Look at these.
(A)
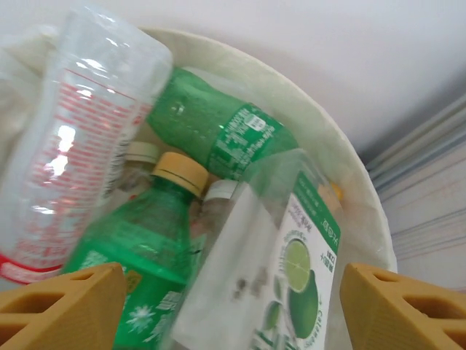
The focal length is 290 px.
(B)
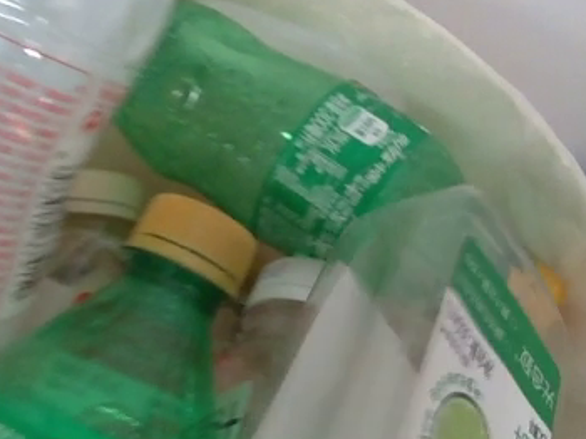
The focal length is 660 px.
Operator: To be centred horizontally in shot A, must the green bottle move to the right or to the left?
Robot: Right
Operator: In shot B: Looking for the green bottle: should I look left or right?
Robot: Left
